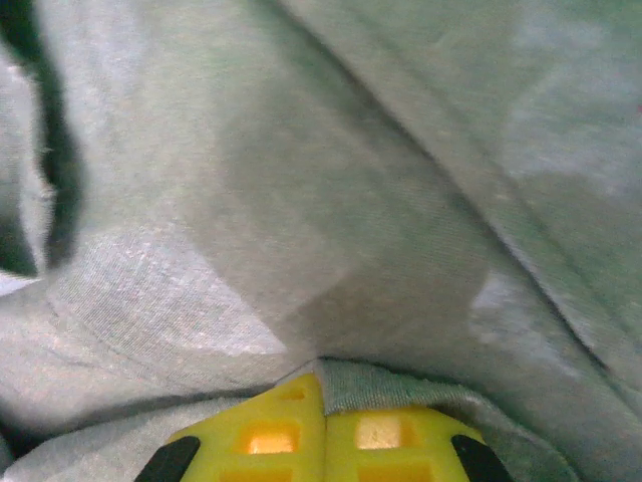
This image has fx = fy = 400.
Estimate the camera's range to the shirt @ [300, 201].
(a) 0.08 meters
(b) 0.06 meters
(c) 0.03 meters
(d) 0.04 meters
Answer:
(a) 0.08 meters
Is the separation between the point at [28, 85] and the camera under 0.2 meters?
(a) No
(b) Yes
Answer:
(b) Yes
From the camera, how far is the point at [551, 102]?
(a) 0.06 meters
(b) 0.10 meters
(c) 0.17 meters
(d) 0.27 meters
Answer:
(a) 0.06 meters
Depth estimate for the point at [387, 197], please.
(a) 0.04 meters
(b) 0.08 meters
Answer:
(b) 0.08 meters
Tell me the distance between the camera and the point at [200, 180].
(a) 0.09 meters
(b) 0.15 meters
Answer:
(a) 0.09 meters
